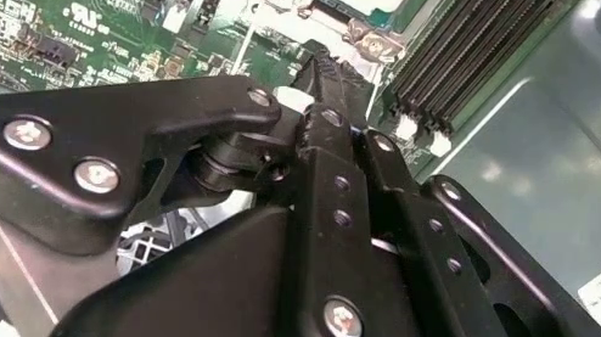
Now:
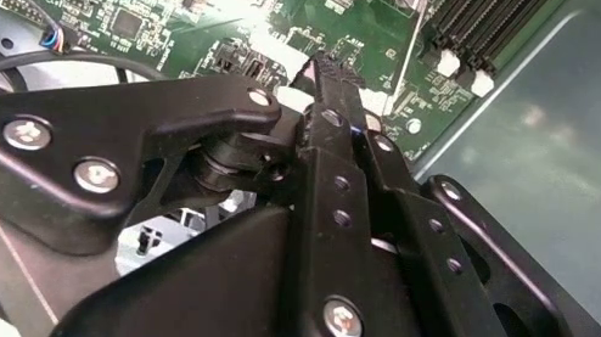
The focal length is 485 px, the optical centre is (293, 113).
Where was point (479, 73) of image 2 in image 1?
[438, 134]
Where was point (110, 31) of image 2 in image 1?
hidden
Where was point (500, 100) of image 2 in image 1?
[460, 157]
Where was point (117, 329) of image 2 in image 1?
on the gripper
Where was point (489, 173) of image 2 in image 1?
hidden
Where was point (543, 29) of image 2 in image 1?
[499, 91]
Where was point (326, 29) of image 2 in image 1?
hidden
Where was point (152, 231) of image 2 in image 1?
hidden
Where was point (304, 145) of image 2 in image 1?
on the gripper
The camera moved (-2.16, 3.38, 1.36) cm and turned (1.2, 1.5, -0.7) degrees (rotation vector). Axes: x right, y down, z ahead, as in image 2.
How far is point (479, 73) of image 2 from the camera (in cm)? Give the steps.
Same point in image 1: (438, 134)
Lens distortion: small
Without the rotation = (438, 134) rotated by (-1.2, -1.5, 0.7) degrees = (424, 146)
Parallax in y = 146 - 73 = 73 px
Pixels from centre = 146 - 113 = 33 px
Depth = (focal length × move down - pixels from centre × move ahead) / parallax = (485 × 3.38 - 33 × 1.36) / 73 = (1639.3 - 44.88) / 73 = 1594.42 / 73 = 21.8 cm
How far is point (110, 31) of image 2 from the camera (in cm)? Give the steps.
Same point in image 1: hidden, so can't triangulate
Estimated depth ≈ 21.8 cm
